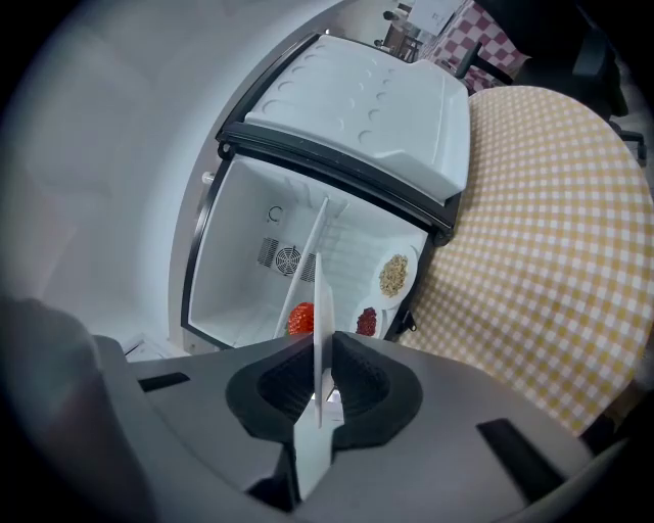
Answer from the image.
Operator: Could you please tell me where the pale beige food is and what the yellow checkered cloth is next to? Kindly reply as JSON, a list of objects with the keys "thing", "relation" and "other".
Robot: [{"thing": "pale beige food", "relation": "in", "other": "open white box-like fridge"}, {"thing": "yellow checkered cloth", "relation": "next to", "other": "open white box-like fridge"}]
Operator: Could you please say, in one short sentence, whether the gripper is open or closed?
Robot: The gripper looks closed.
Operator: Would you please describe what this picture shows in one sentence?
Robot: A gripper is held in front of an open white box-like fridge with dark edges that holds some red and beige food, beside a round table with a yellow and white checkered cloth, with a black chair in the background.
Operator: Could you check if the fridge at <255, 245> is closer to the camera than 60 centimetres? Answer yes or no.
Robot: Yes.
